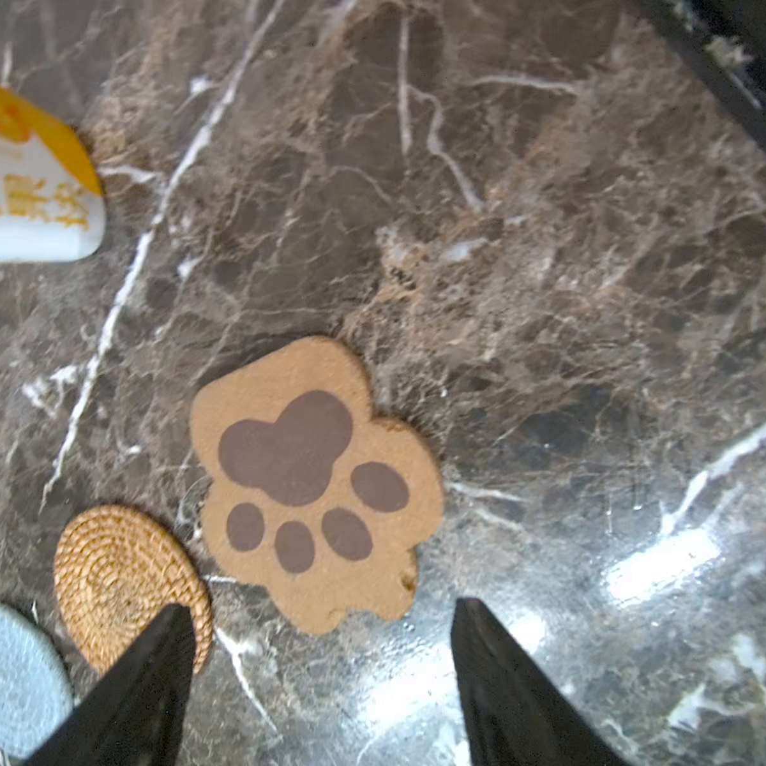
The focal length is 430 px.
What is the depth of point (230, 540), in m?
0.21
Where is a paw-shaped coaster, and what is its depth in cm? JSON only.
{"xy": [322, 506], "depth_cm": 19.1}
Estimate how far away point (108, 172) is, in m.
0.20
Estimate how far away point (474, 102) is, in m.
0.15
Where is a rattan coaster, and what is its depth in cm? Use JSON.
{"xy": [126, 570], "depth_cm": 23.6}
